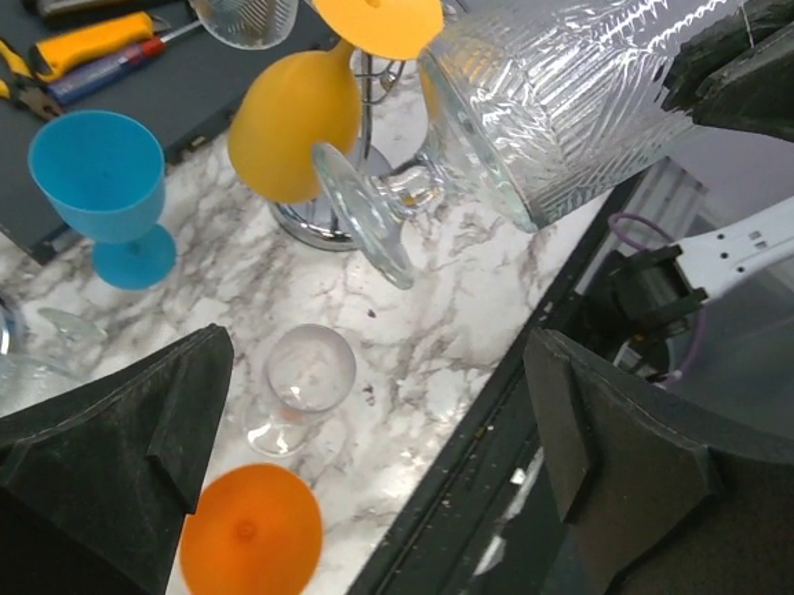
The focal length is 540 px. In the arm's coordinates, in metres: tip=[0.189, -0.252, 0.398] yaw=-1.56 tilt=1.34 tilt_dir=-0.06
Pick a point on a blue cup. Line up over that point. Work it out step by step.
Blue cup: at (95, 160)
Spot straight below the gripper: (264, 472)
Gap right in the picture ≈ -0.164 m
Gap up in the picture ≈ 0.214 m
Picture right, in the arm's axes = (cos(yaw), sin(yaw)) = (cos(-1.56), sin(-1.56)) = (0.011, -1.000)
Picture up, in the arm's axes = (-sin(yaw), cos(yaw)) = (1.000, 0.011)
Move = gap right * picture right + gap up * picture up = -0.164 * (0.011, -1.000) + 0.214 * (1.000, 0.011) = (0.212, 0.166) m
Target = tip + move = (0.189, -0.252) + (0.212, 0.166) = (0.401, -0.086) m
Length of the move = sqrt(0.212^2 + 0.166^2) = 0.269 m
Lined up to begin with (within 0.02 m)? 0.269 >= 0.02, so no
